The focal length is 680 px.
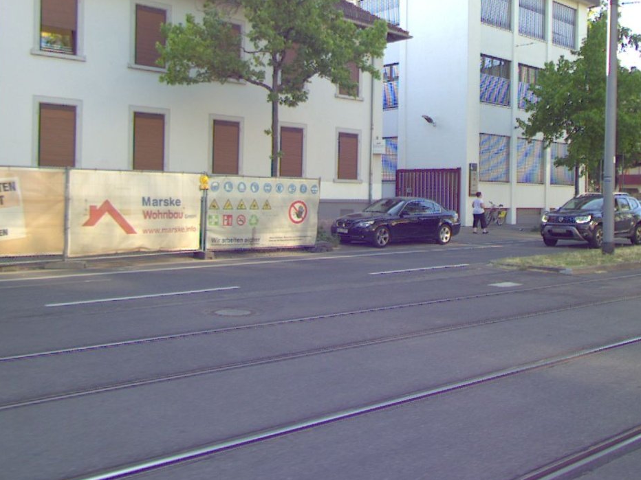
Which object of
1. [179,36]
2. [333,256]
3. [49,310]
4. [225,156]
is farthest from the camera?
[225,156]

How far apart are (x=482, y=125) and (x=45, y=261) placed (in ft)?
78.0

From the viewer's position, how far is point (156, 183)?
15373 mm

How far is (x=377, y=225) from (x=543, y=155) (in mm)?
19306

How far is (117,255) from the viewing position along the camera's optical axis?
51.5ft

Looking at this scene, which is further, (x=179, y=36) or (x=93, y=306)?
(x=179, y=36)

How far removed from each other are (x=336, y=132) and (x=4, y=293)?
18366 millimetres

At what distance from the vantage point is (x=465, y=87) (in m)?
31.5

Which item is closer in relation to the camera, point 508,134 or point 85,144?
point 85,144

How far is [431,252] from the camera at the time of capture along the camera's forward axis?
16.4 m

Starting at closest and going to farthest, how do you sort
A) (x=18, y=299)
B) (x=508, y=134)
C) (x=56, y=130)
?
1. (x=18, y=299)
2. (x=56, y=130)
3. (x=508, y=134)

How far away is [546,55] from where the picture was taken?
3592 centimetres

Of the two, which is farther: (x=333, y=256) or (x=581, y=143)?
(x=581, y=143)

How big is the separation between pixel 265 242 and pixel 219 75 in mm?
5939

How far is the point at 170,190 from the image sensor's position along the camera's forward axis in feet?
51.3

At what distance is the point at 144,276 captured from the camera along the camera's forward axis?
11.6 m

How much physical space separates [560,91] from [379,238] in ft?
45.6

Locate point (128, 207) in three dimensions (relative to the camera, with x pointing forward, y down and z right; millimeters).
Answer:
(14868, -702, -4156)

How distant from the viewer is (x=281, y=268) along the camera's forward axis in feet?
42.8

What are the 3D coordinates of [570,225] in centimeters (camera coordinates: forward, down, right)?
(2064, -43, 770)

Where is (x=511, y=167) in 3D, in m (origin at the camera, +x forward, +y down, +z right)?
(34.25, -3.55, 9.81)

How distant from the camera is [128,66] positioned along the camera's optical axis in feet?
68.5

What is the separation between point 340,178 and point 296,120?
10.0ft
